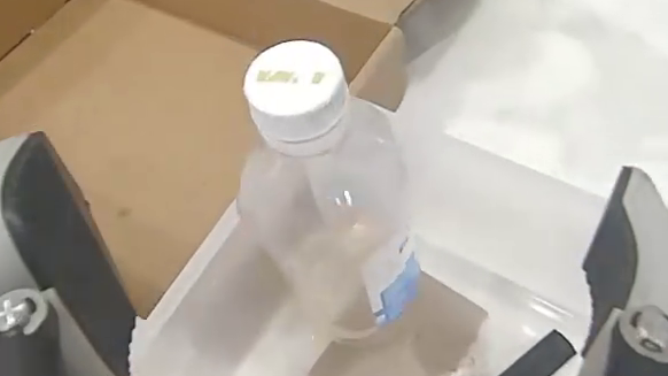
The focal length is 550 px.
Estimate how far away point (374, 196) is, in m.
0.19
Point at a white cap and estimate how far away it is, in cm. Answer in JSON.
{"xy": [295, 85], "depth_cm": 15.9}
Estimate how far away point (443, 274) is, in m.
0.31
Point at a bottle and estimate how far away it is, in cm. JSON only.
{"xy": [326, 199], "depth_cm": 18.2}
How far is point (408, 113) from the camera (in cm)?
38.0
